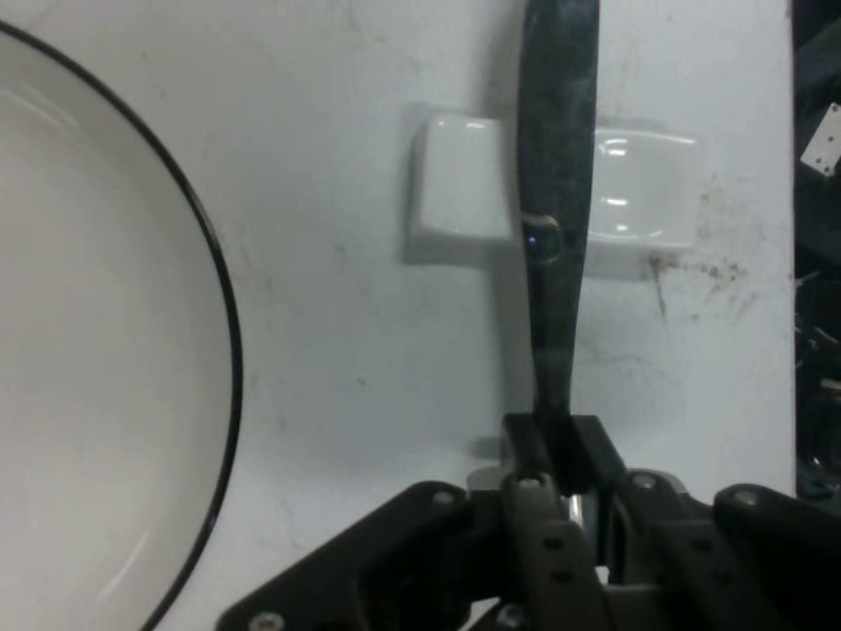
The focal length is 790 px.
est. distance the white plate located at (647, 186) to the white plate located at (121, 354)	143 mm
